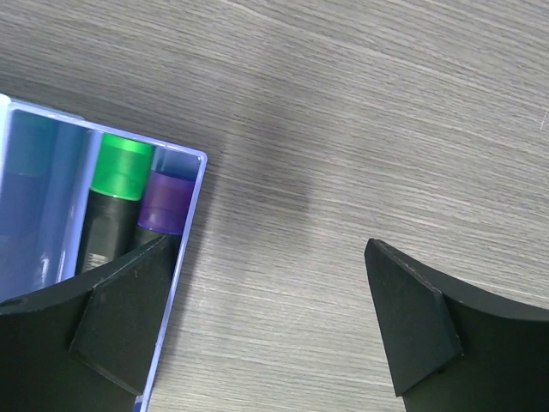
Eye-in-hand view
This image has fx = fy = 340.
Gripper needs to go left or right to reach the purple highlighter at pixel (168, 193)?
Left
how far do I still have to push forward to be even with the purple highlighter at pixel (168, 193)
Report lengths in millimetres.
33 millimeters
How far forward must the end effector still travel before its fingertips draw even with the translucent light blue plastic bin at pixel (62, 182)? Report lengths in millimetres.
46 millimeters
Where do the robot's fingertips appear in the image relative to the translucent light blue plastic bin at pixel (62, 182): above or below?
Below
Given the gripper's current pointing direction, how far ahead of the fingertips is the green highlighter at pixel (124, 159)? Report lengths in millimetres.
45 millimeters
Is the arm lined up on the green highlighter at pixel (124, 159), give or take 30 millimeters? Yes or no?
No
